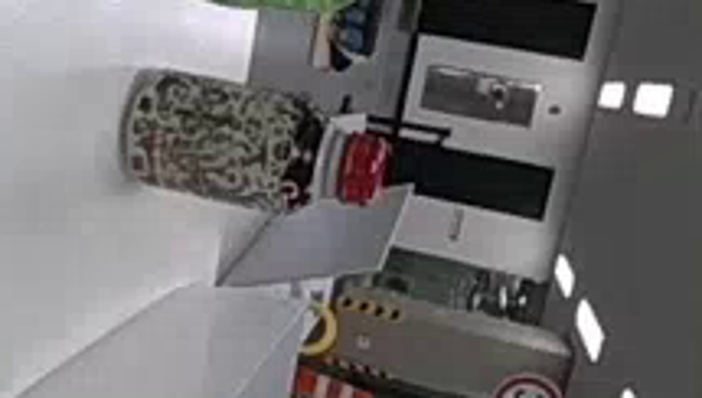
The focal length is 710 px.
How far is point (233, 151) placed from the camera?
1.139 feet

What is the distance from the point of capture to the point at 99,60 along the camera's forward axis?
12.79 inches

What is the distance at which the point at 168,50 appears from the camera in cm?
39.6

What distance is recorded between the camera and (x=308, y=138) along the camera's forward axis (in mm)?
349

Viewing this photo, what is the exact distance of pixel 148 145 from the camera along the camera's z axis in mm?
355

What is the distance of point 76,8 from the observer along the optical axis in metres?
0.30

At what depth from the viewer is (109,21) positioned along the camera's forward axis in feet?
1.07
